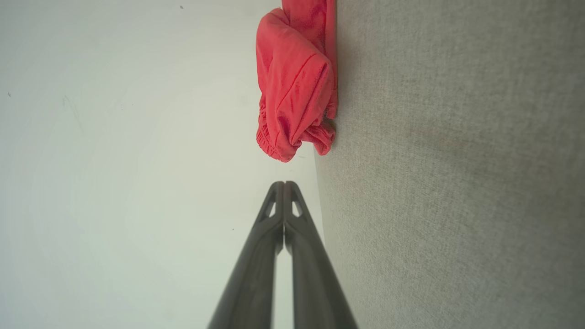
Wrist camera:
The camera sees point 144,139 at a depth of 506 millimeters.
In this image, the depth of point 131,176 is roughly 540 millimeters.
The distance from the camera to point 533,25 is 70 millimeters.
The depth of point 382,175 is 174 millimeters.
